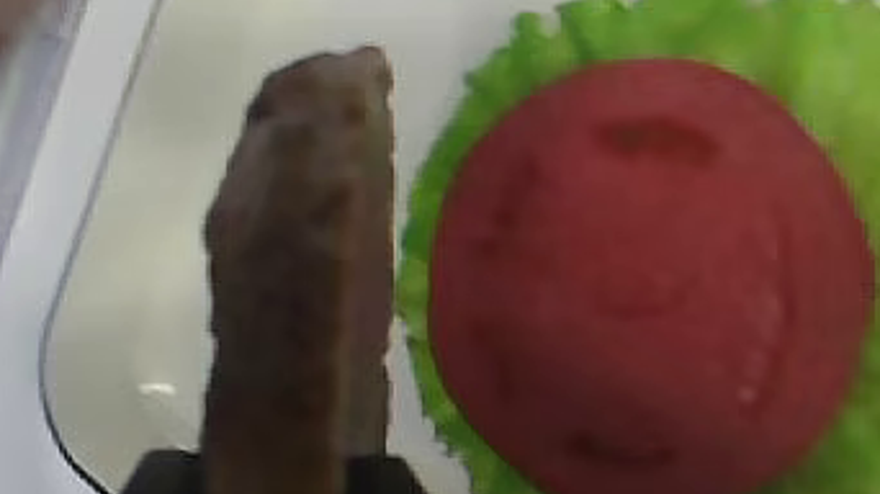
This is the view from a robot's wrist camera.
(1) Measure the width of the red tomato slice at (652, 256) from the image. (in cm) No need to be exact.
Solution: ~8 centimeters
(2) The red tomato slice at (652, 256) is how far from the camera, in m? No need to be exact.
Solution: ~0.22 meters
